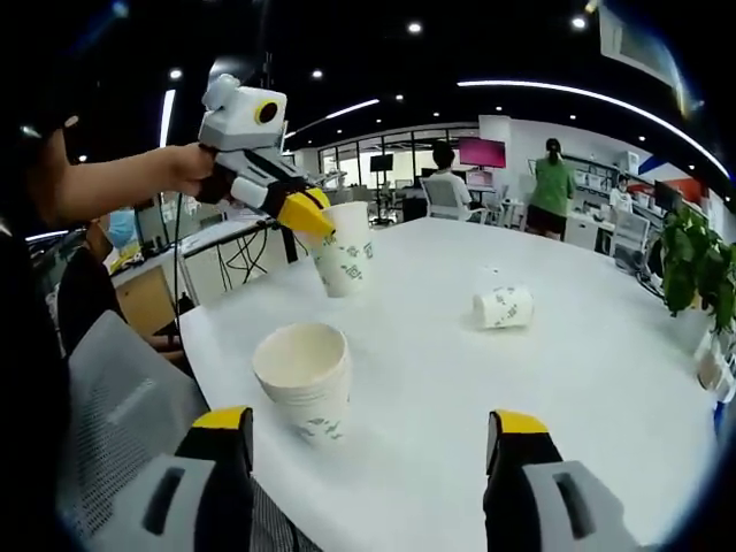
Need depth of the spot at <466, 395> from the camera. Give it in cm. Approximately 23.8 centimetres
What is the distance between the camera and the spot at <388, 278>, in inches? Approximately 20.8 inches
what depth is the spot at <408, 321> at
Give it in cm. Approximately 37.9 centimetres
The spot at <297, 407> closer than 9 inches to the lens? Yes
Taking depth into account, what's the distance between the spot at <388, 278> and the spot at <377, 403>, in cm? Approximately 32.7 centimetres
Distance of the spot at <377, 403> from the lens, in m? Approximately 0.243 metres
